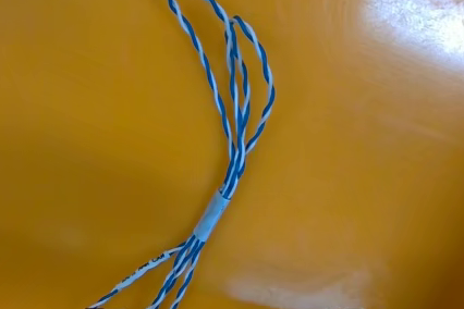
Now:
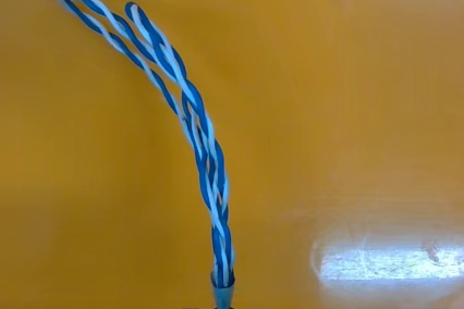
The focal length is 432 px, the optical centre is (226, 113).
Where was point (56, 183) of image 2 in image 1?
[14, 107]
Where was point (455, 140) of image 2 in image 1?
[338, 153]
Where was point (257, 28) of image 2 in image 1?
[209, 25]
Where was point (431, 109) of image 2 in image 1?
[324, 122]
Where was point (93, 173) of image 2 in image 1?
[48, 107]
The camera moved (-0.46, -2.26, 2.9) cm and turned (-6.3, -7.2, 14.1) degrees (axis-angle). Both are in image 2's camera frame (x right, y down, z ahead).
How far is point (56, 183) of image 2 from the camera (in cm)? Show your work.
Match in image 1: (14, 107)
Lens distortion: small
Corrected for the turn = (14, 107) rotated by (6.3, 7.2, -14.1) degrees = (76, 104)
Parallax in y = 104 - 183 = -79 px
Pixels from centre = 104 - 113 = -9 px
Depth = (focal length * move down - pixels from centre * move ahead) / parallax = (432 * (-2.26) - (-9) * 2.9) / (-79) = (-976.32 - (-26.1)) / (-79) = -950.22 / (-79) = 12.0 cm
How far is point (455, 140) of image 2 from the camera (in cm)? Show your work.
Match in image 1: (338, 153)
Lens distortion: small
Corrected for the turn = (338, 153) rotated by (6.3, 7.2, -14.1) degrees = (398, 70)
Parallax in y = 70 - 140 = -70 px
Pixels from centre = 70 - 113 = -43 px
Depth = (focal length * move down - pixels from centre * move ahead) / parallax = (432 * (-2.26) - (-43) * 2.9) / (-70) = (-976.32 - (-124.7)) / (-70) = -851.62 / (-70) = 12.2 cm
